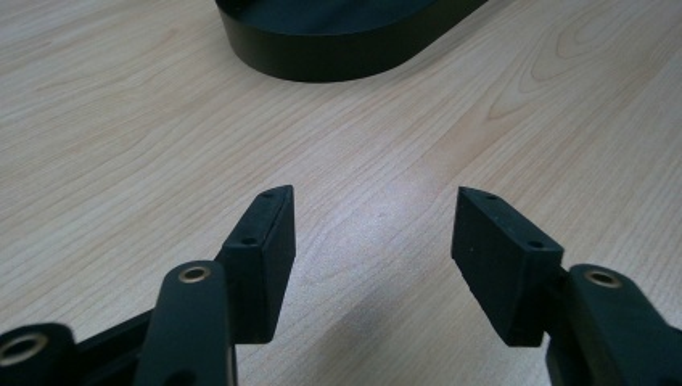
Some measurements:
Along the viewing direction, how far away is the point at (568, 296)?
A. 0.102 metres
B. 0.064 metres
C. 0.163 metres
B.

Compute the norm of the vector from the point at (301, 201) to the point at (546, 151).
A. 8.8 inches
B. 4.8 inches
B.

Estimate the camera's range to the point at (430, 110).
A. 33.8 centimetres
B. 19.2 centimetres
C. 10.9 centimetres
B.

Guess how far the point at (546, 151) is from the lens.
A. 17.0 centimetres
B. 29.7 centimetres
A.

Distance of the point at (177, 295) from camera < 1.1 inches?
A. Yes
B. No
B.

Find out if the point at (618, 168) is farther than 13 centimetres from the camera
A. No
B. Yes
B.

